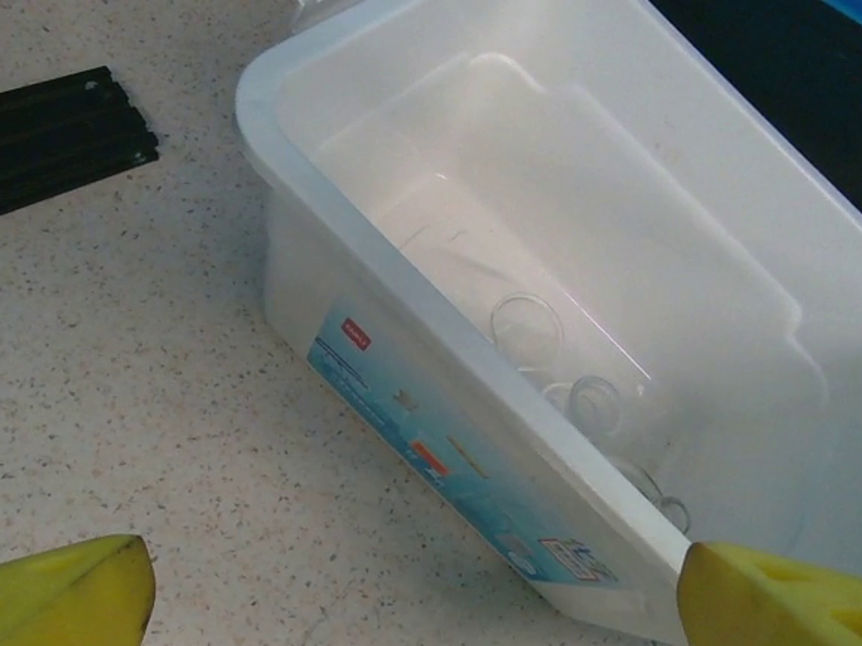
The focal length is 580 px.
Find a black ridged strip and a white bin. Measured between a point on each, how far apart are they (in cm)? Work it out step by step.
Black ridged strip: at (33, 141), depth ≈ 32.8 cm
White bin: at (376, 195), depth ≈ 39.3 cm
Offset across the image ≈ 19.3 cm
Depth offset = 39.3 - 32.8 = 6.5 cm
Distance = sqrt(offset across the image^2 + depth offset^2) = sqrt(19.3^2 + 6.5^2) = 20.4 cm
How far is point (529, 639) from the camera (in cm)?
34.1
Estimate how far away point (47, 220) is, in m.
0.328
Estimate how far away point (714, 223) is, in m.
0.337
